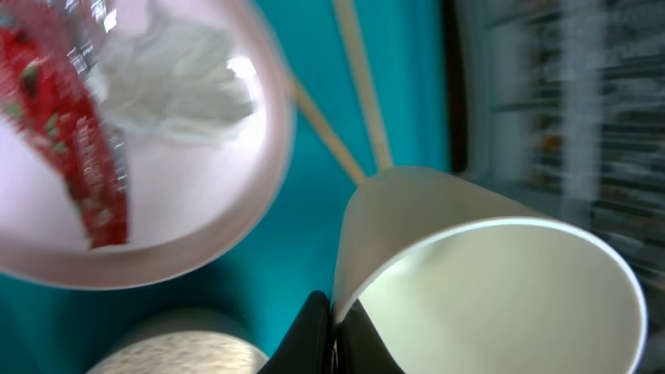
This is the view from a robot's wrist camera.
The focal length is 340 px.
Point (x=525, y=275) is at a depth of 10.5 cm.
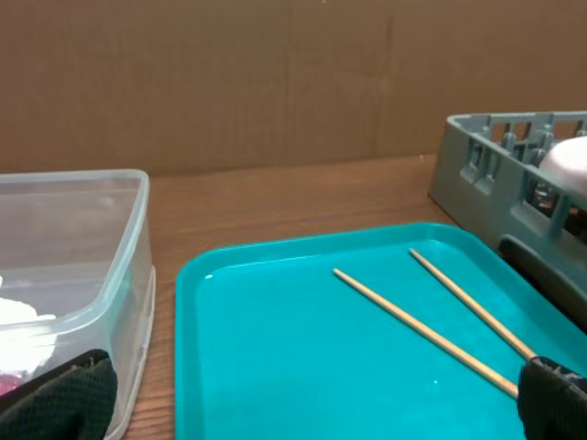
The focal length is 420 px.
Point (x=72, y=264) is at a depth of 38.6 cm.
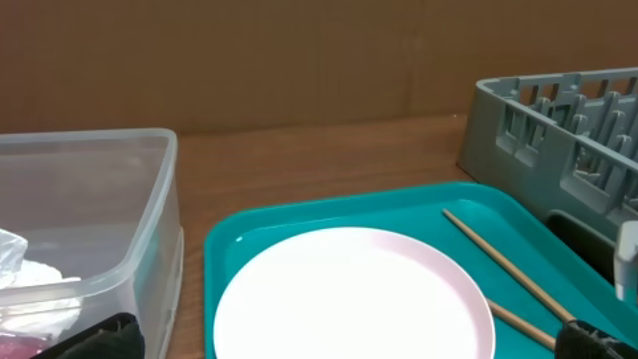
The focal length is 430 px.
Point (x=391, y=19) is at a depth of 58.5 cm.
